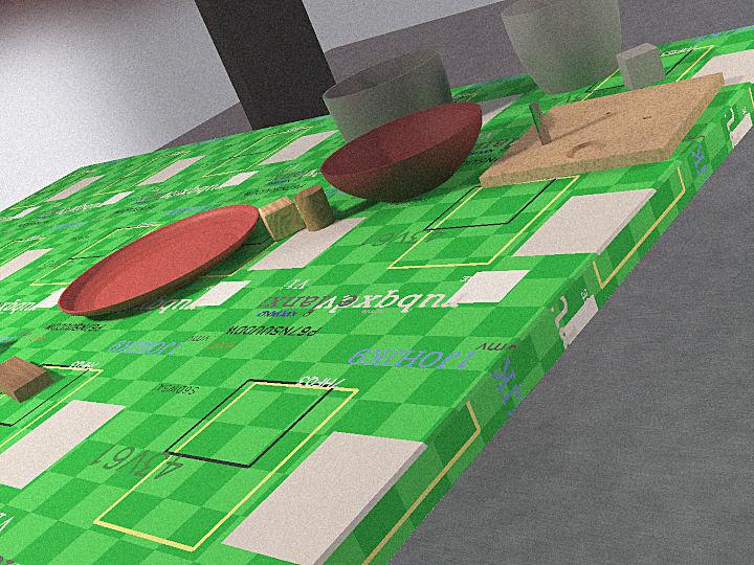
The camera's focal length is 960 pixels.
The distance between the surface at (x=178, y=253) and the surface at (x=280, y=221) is 13.5 cm.
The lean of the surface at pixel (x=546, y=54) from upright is 9 deg.
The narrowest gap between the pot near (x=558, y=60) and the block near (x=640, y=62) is 3.7 cm.
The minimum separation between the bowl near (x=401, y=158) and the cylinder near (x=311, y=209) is 0.7 cm.
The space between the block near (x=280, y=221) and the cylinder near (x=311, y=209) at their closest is 0.4 cm.
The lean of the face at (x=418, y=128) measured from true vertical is 29 deg.
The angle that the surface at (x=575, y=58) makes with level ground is 77 deg.
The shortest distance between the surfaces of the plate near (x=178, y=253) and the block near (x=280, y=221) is 0.5 cm.
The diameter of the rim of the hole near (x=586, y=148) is 3.1 cm.
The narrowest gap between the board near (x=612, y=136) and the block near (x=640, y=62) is 2.7 cm.
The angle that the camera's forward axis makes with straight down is 69 deg.
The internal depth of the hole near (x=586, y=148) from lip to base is 0.3 cm.
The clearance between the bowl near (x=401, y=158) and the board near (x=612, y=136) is 2.5 cm.
